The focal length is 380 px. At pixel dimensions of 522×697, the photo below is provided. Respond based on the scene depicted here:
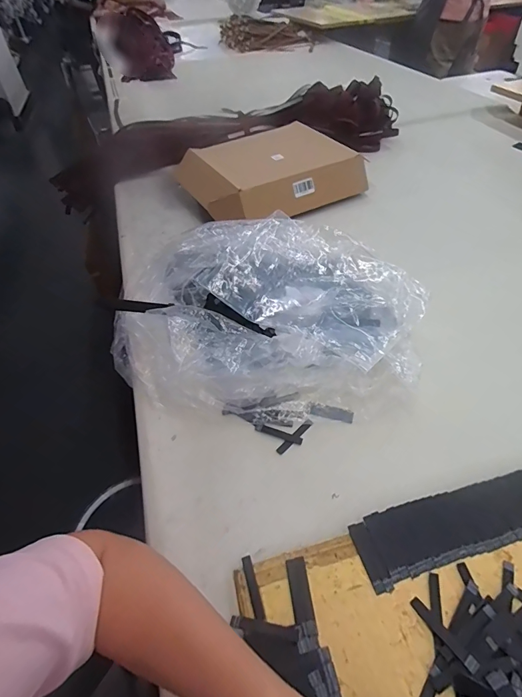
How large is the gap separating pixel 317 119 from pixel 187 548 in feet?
3.629

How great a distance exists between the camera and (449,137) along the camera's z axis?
110.0cm

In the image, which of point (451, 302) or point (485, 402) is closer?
point (485, 402)

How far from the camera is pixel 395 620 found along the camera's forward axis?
352 mm

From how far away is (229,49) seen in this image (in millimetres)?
2253

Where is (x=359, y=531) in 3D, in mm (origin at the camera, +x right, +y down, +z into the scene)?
(100, 183, 399)

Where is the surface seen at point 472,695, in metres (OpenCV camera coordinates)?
(0.164, 0.266, 0.311)

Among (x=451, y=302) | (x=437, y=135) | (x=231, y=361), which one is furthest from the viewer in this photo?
(x=437, y=135)

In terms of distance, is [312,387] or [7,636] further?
[312,387]

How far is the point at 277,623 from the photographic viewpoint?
0.351m

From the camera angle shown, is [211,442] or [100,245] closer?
[211,442]

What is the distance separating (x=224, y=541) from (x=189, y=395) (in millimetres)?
177

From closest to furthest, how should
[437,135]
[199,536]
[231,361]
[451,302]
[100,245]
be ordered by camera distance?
[199,536] < [231,361] < [451,302] < [437,135] < [100,245]

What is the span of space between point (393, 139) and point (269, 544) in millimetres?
1123

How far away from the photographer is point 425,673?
0.327 m

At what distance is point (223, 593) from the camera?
1.247 feet

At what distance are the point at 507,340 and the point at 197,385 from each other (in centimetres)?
50.2

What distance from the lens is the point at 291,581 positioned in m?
0.372

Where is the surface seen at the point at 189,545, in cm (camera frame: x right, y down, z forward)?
(-7.2, 20.0, 40.9)

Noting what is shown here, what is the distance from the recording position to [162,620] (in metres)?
0.315

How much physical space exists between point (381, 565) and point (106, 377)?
1.506 m

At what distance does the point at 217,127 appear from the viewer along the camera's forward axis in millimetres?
1061

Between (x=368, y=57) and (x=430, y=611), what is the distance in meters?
2.336
